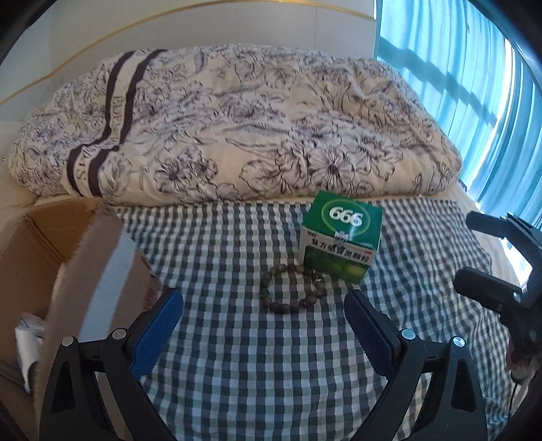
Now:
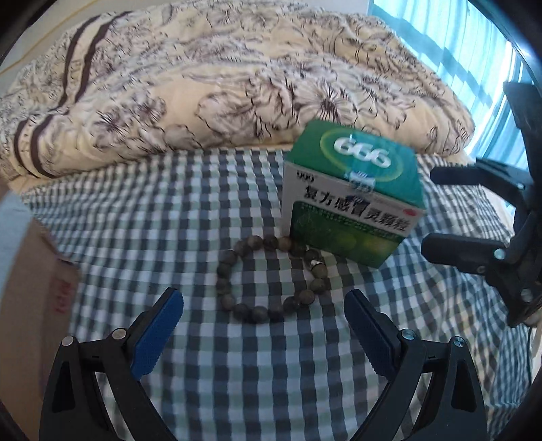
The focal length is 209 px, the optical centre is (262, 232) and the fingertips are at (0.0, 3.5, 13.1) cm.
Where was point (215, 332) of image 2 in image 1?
[259, 318]
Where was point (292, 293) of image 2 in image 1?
[303, 297]
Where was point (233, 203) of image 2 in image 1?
[268, 242]
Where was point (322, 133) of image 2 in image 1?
[323, 204]
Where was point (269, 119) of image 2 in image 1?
[291, 181]
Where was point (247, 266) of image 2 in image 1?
[278, 282]
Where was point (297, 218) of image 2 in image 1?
[307, 254]
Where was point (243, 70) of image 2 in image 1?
[272, 140]
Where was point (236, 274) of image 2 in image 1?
[271, 286]
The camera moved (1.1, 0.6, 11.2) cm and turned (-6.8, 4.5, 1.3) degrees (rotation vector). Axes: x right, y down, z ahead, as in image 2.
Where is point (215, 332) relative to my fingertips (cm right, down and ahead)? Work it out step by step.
Match in image 1: (259, 318)
Lens distortion: large, but it has little effect on this depth
Corrected for the turn = (259, 318) rotated by (6.8, -4.5, -1.3) degrees = (245, 291)
Shift in y = 291 - 332 = -41 px
Pixels from centre = 291 - 232 = 59 px
Depth = (focal length * move down - pixels from centre * move ahead) / shift = (209 * 0.6 - 59 * 11.2) / (-41) = (125.4 - 660.8) / (-41) = -535.4 / (-41) = 13.1 cm
Right of the camera ≈ -3.2 cm
Down from the camera ≈ 6.9 cm
From the fingertips = (right, down, depth) - fingertips = (-3.2, 6.9, 13.1) - (0.0, 3.5, 13.1) = (-3.2, 3.4, 0.0) cm
Would the fingertips close on that exact spot? no
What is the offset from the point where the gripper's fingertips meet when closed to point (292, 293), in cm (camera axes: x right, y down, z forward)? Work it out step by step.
Match in image 1: (303, 297)
Lens distortion: too large to triangulate
Depth by eye ≈ 14.6 cm
Right of the camera = (x - centre x) * depth / focal length = (292 - 262) * 14.6 / 209 = 2.1 cm
Down from the camera = (y - centre y) * depth / focal length = (293 - 232) * 14.6 / 209 = 4.3 cm
From the fingertips = (right, down, depth) - fingertips = (2.1, 4.3, 14.6) - (0.0, 3.5, 13.1) = (2.1, 0.8, 1.5) cm
Would the fingertips close on that exact spot? maybe
